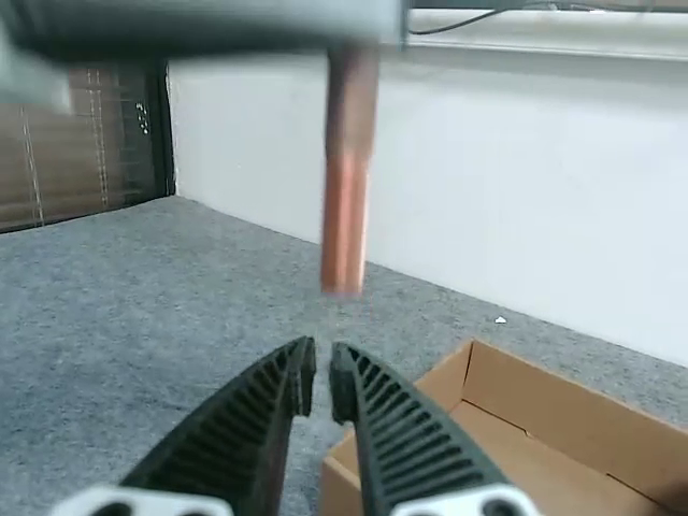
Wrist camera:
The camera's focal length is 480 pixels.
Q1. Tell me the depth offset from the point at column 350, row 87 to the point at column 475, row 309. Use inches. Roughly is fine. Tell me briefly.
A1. Looks like 15 inches.

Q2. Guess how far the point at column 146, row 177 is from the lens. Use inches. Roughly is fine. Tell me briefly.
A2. Maybe 30 inches.

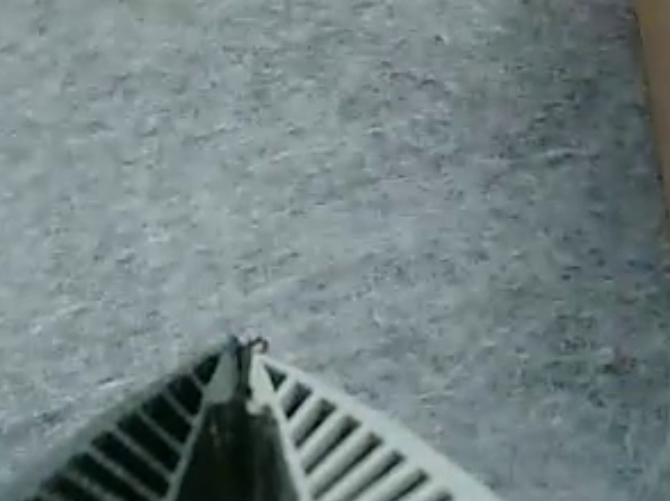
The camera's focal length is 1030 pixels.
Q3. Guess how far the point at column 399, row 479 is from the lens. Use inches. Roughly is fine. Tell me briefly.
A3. Maybe 4 inches.

